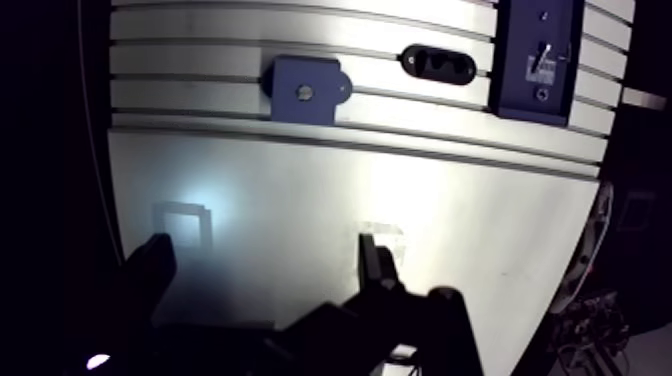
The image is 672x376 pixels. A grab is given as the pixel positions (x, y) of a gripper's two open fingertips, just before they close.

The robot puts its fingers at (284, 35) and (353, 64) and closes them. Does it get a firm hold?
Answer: No

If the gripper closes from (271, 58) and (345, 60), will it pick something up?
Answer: Yes

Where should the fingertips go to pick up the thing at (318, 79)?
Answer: [[269, 84], [343, 92]]

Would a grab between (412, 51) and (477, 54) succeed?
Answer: No

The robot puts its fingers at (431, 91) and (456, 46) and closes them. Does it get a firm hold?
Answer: No

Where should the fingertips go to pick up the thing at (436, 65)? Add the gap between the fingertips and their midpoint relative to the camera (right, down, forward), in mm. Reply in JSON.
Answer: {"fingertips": [[444, 42], [444, 95]], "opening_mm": 70, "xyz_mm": [146, -168, 463]}

